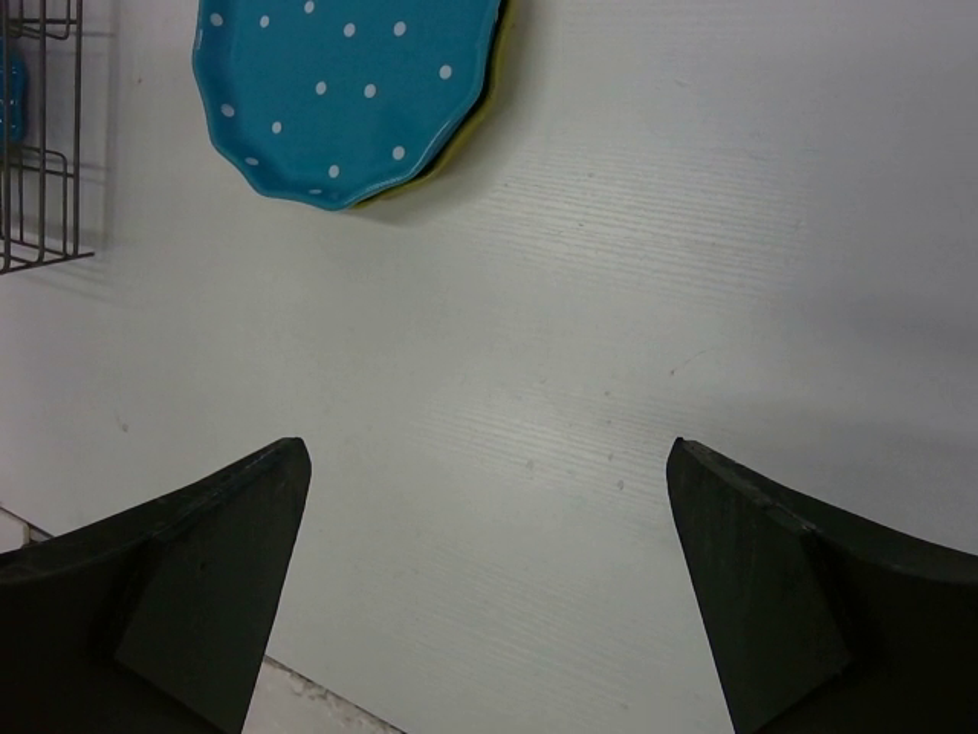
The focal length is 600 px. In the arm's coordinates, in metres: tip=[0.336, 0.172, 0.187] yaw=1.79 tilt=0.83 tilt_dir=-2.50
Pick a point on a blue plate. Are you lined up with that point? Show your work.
Blue plate: at (333, 98)
Where the gripper would land if lowered straight down: (634, 365)
Error right in the picture: about -0.164 m
Error up in the picture: about 0.147 m
Picture right, in the arm's axes = (cos(yaw), sin(yaw)) = (cos(1.79), sin(1.79)) = (-0.217, 0.976)
Picture up, in the arm's axes = (-sin(yaw), cos(yaw)) = (-0.976, -0.217)
Move = error right * picture right + error up * picture up = -0.164 * (-0.217, 0.976) + 0.147 * (-0.976, -0.217) = (-0.108, -0.192) m
New position = tip + move = (0.336, 0.172) + (-0.108, -0.192) = (0.228, -0.020) m
Distance to move = sqrt((-0.108)^2 + (-0.192)^2) = 0.220 m
Lined up (within 0.02 m)? 0.220 >= 0.02, so no
